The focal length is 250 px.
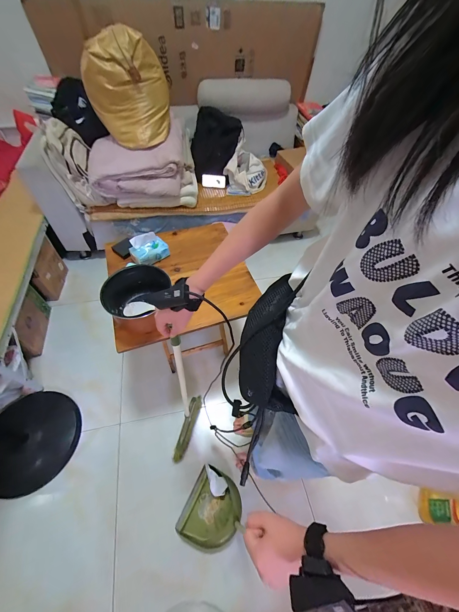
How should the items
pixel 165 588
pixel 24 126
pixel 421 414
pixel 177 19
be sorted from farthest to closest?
1. pixel 24 126
2. pixel 177 19
3. pixel 165 588
4. pixel 421 414

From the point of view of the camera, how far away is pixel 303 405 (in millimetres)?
341

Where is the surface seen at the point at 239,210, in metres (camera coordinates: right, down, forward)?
(0.071, -0.669, 1.733)

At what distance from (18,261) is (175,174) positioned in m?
1.238

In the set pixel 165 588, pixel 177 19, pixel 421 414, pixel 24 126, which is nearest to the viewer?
pixel 421 414

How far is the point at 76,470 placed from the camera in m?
1.137

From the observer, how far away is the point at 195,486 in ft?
3.577

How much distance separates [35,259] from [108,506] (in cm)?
139.2

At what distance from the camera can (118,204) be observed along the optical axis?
162.0 cm

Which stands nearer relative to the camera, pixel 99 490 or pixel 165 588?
pixel 165 588

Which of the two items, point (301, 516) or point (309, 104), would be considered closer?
point (301, 516)

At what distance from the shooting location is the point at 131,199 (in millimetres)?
1611

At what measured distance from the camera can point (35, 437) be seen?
115.6 cm

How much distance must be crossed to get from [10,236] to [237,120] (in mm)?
1707

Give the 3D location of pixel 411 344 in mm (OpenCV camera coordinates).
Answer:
(137, 29, 187)

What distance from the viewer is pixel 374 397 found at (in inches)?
9.00

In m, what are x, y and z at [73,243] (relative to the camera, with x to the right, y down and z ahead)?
(-1.133, -0.454, 1.801)

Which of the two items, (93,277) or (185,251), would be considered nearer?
(185,251)

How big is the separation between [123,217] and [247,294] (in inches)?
45.66

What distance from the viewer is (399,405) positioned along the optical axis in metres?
0.207

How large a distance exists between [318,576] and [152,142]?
73.79 inches

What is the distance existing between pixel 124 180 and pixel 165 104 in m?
0.483

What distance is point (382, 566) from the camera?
26.9 centimetres
